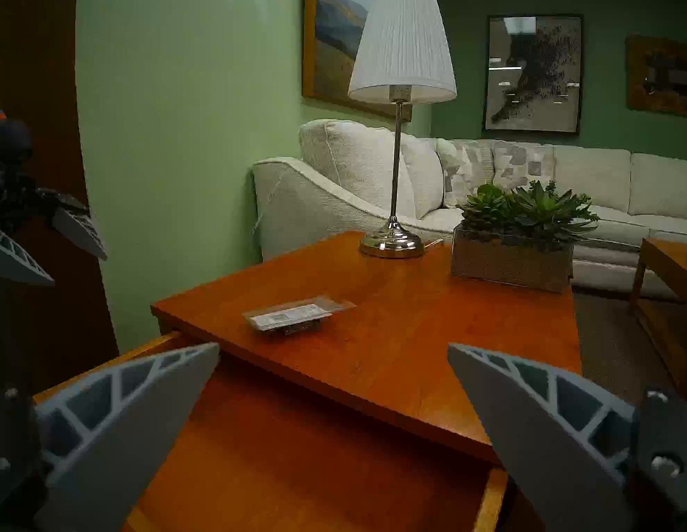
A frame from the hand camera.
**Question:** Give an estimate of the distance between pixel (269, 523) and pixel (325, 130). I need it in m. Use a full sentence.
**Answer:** Going straight from pixel (269, 523) to pixel (325, 130) covers 1.02 meters.

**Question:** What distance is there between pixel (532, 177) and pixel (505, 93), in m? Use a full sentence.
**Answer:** As the crow flies, pixel (532, 177) to pixel (505, 93) is 0.94 meters.

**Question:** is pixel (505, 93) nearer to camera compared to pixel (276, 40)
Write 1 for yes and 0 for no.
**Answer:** 0

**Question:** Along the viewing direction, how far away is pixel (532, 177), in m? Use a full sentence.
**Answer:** The depth of pixel (532, 177) is 2.39 meters.

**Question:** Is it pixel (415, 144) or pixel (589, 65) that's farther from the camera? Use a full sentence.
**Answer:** For pixel (415, 144) versus pixel (589, 65), the deeper object is pixel (589, 65).

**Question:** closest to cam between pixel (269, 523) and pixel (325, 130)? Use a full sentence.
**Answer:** Between pixel (269, 523) and pixel (325, 130), the lens is nearest to pixel (269, 523).

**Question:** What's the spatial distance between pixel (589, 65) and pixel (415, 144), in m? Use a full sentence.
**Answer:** Between pixel (589, 65) and pixel (415, 144), the distance is 2.03 meters.

